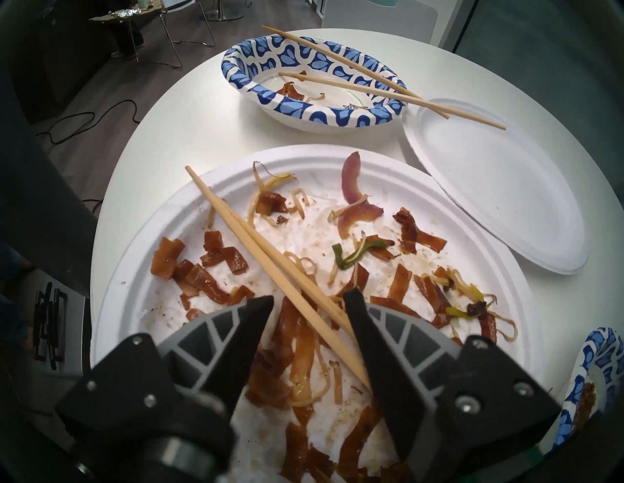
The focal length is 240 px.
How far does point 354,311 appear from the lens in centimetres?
10.7

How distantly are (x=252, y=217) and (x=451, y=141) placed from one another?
0.792ft

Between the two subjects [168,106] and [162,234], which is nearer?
[162,234]

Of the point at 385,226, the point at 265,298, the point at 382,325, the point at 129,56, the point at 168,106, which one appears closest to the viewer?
the point at 382,325

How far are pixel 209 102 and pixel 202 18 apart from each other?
3609mm

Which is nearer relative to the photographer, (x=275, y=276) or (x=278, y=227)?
(x=275, y=276)

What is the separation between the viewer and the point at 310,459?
0.096 m

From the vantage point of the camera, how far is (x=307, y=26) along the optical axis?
2.584 meters

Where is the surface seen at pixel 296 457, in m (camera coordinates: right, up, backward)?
(-0.006, -0.106, -0.096)

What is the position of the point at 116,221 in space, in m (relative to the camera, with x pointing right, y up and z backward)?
(-0.134, 0.009, -0.148)

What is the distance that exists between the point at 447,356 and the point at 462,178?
0.688 ft

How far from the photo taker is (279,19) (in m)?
2.641

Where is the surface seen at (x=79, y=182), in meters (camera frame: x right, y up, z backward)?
(-1.210, 0.275, -1.042)

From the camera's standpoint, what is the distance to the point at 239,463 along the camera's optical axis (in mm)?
91

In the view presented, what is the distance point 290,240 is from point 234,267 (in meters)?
0.040

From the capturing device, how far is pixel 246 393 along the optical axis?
10.8 cm

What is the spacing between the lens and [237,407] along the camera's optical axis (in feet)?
0.343

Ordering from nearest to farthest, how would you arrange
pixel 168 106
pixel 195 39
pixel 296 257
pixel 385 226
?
pixel 296 257
pixel 385 226
pixel 168 106
pixel 195 39

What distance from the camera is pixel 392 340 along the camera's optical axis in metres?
0.081

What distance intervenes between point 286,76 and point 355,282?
25.9 cm

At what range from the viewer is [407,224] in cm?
17.7

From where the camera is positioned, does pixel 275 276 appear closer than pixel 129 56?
Yes
